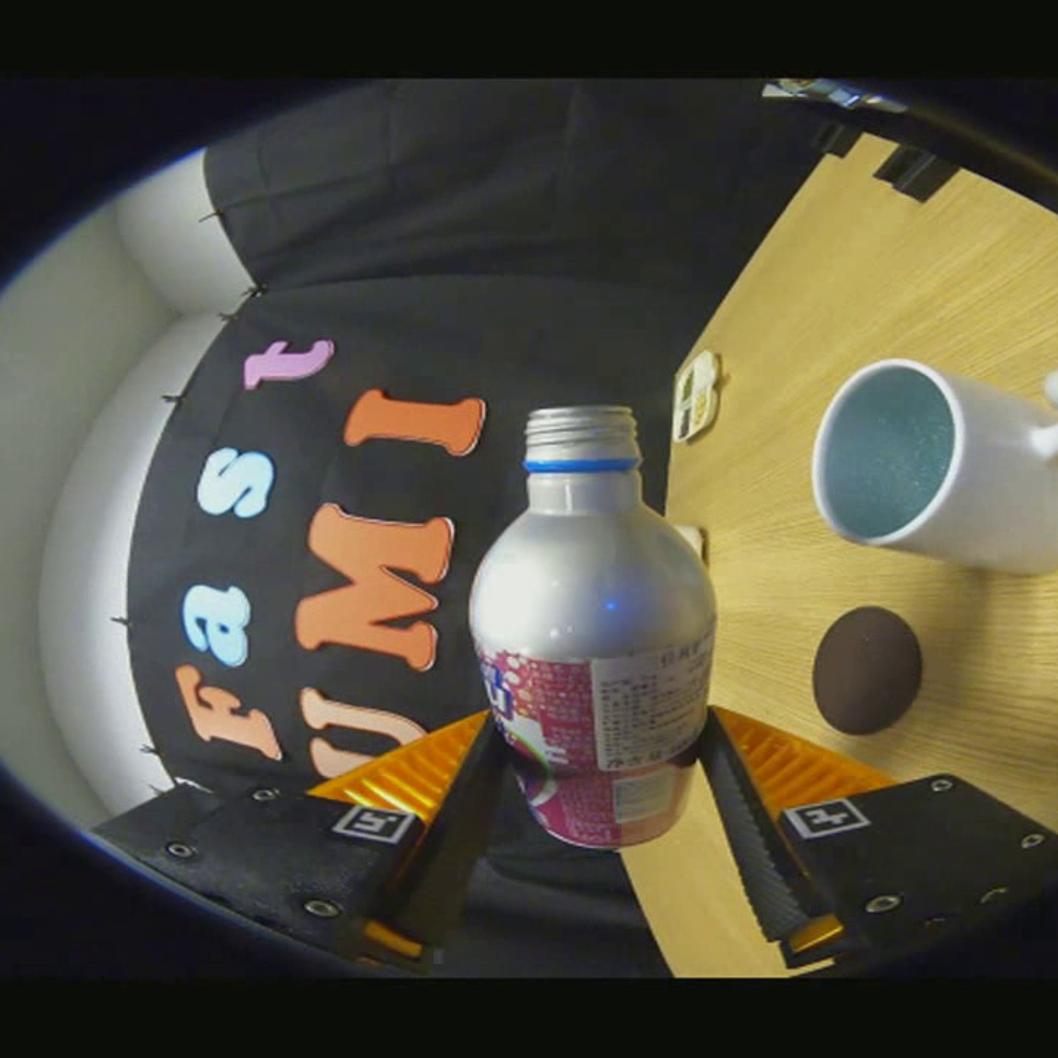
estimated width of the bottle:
2.2 inches.
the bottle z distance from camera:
3.8 inches.
